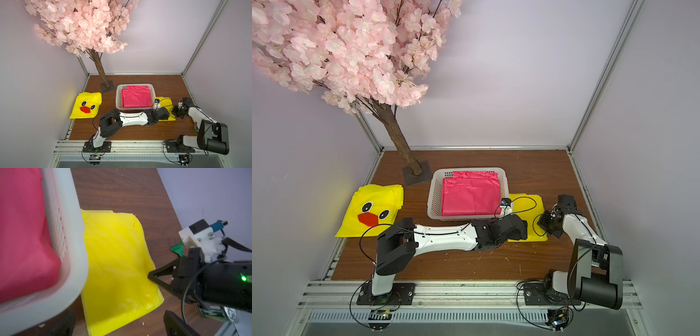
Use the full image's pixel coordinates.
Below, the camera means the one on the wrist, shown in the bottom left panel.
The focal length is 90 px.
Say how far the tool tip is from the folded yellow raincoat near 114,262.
~10.7 cm

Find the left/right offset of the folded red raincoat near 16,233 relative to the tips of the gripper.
9.9 cm to the left

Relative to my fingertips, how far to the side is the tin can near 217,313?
23.6 cm to the right

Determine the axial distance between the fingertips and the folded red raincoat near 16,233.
~2.9 cm

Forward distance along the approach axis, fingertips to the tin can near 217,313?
~8.0 cm

